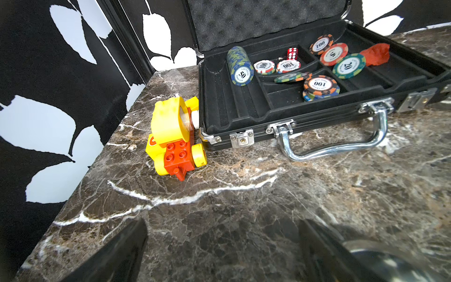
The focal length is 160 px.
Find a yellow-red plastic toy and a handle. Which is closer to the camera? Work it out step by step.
Yellow-red plastic toy: pixel (173, 151), depth ≈ 19.3 cm
Handle: pixel (379, 109), depth ≈ 16.8 cm
Comparison: 16.8 < 19.3
Answer: handle
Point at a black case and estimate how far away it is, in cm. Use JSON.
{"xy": [242, 108], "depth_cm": 24.0}
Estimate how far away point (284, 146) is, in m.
0.176
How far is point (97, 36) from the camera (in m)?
0.321
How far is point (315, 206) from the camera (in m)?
0.151
